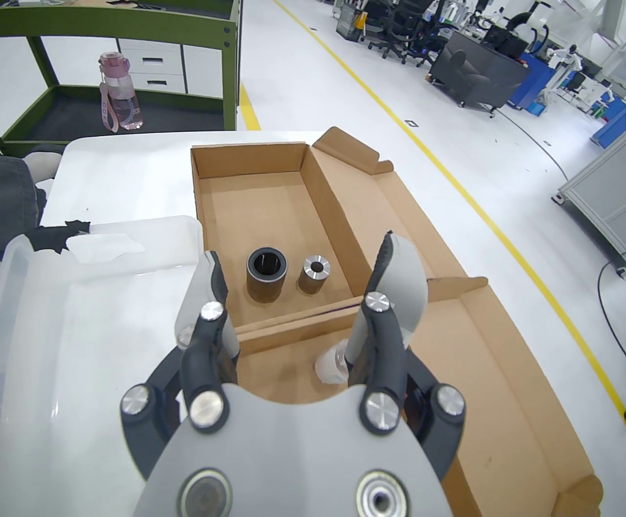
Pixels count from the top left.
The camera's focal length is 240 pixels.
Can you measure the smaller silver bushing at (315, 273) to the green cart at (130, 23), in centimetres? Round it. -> 62
